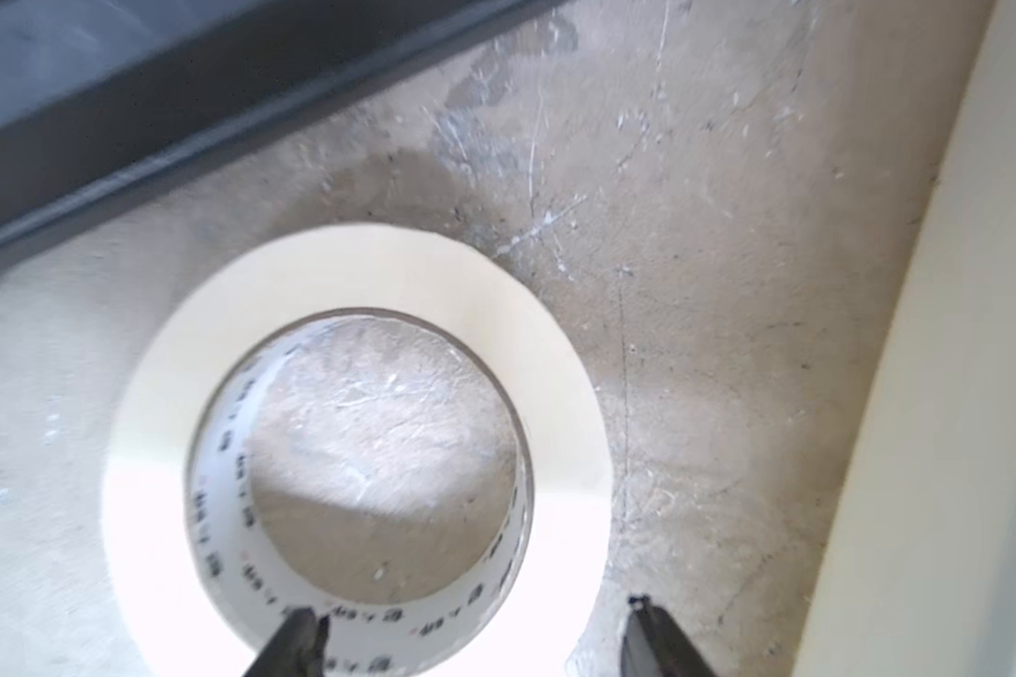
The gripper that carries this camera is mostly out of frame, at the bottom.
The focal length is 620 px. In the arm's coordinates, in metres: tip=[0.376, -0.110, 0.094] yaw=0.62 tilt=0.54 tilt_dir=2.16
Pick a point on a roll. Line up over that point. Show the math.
Roll: pixel (446, 667)
Going straight down, the gripper lands at: (481, 507)
Gap right in the image ≈ -0.009 m
Gap up in the image ≈ -0.024 m
Image right, in the arm's axes = (cos(yaw), sin(yaw)) = (cos(0.62), sin(0.62)) = (0.814, 0.581)
Image up, in the arm's axes = (-sin(yaw), cos(yaw)) = (-0.581, 0.814)
Move = gap right × image right + gap up × image up = -0.009 × (0.814, 0.581) + (-0.024) × (-0.581, 0.814) = (0.007, -0.025) m
Goal = tip + move = (0.376, -0.110) + (0.007, -0.025) = (0.383, -0.135) m
Distance to move = √(0.007² + (-0.025)²) = 0.026 m
Already lined up (within 0.02 m)? 0.026 ≥ 0.02, so no
